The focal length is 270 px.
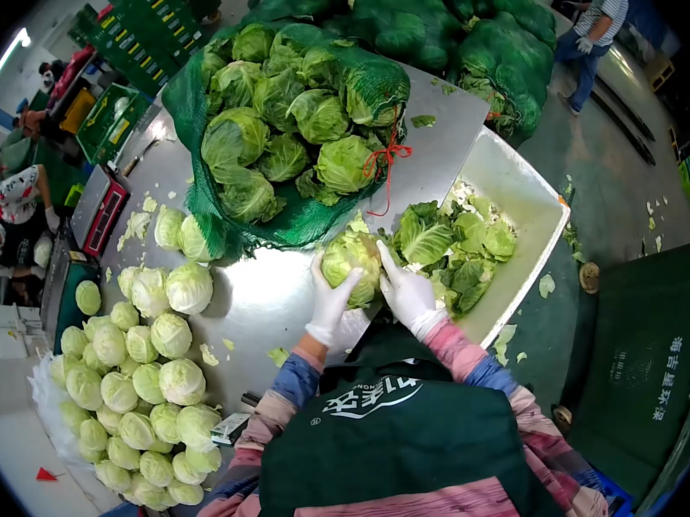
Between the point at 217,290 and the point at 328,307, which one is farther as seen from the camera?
the point at 217,290

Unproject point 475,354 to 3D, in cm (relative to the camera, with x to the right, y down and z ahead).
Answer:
(19.0, 13.8, 33.4)

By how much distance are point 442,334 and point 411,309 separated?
6.2 centimetres

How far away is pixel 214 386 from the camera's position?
0.593 m

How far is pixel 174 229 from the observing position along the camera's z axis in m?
0.585

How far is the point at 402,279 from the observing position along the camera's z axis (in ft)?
1.311

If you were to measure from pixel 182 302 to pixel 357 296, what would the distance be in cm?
40.4

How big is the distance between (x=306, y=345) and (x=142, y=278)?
19.57 inches

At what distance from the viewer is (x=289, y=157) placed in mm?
562

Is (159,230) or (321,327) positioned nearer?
(321,327)

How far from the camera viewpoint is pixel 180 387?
19.09 inches

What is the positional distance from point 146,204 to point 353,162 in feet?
2.395

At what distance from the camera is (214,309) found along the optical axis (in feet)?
2.058

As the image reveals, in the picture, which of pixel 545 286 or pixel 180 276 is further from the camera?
pixel 545 286

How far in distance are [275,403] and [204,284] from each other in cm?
36.1

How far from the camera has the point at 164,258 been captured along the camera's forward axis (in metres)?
0.676

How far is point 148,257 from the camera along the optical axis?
2.298ft

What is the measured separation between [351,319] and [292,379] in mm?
246

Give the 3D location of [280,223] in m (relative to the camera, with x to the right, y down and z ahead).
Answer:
(-0.158, -0.086, 0.631)

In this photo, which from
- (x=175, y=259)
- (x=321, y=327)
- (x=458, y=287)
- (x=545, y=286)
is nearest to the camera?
(x=321, y=327)

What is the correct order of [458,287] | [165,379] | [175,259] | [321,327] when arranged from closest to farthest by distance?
[321,327]
[165,379]
[175,259]
[458,287]

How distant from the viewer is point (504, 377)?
0.994ft

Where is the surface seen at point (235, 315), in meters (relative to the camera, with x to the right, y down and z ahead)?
(-0.278, 0.144, 0.621)
